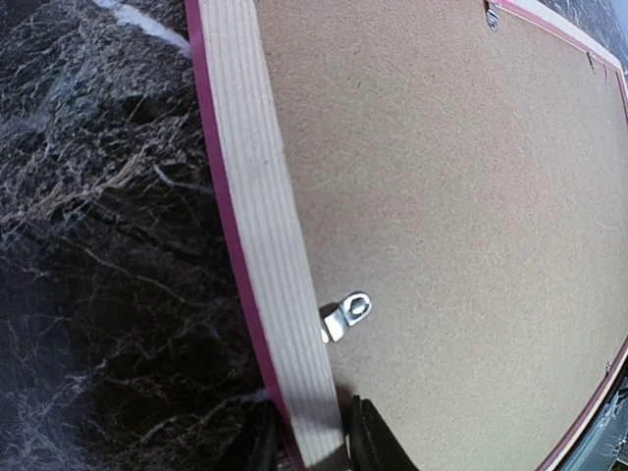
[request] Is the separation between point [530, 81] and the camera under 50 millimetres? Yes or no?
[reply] no
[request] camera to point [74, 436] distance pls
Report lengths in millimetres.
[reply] approximately 70 millimetres
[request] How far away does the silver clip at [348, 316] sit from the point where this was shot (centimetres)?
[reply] approximately 9.6 centimetres
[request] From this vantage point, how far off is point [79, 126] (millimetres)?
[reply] approximately 71 millimetres
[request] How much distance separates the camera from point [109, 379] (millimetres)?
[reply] approximately 76 millimetres
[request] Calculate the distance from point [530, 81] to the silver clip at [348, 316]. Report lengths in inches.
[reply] approximately 5.9 inches
